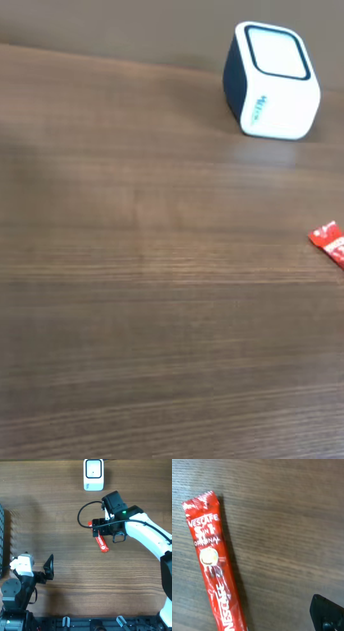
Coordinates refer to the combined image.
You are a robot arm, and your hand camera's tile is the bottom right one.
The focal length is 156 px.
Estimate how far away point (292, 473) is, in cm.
12.4
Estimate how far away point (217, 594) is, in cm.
13.9
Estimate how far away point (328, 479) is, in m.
0.119
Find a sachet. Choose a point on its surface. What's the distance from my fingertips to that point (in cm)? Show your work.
Where the fingertips would meet: pixel (235, 601), depth ≈ 9.5 cm
Sachet: pixel (214, 569), depth ≈ 13.7 cm
Ahead = object depth - fingertip depth = 13.7 - 9.5 = 4.2 cm
Right of the fingertips ≈ -1.9 cm
Down from the fingertips ≈ -1.3 cm
Total distance = √(ahead² + right² + down²) = √(4.2² + (-1.9)² + (-1.3)²) = 4.8 cm
